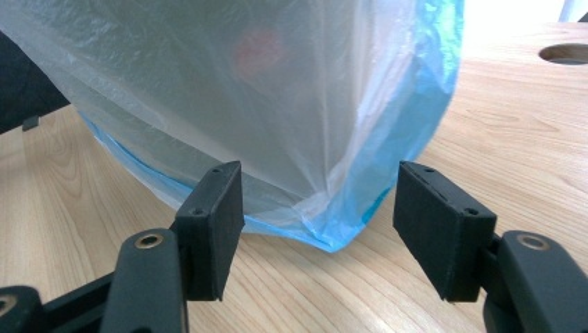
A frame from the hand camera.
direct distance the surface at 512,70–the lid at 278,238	no lid in view
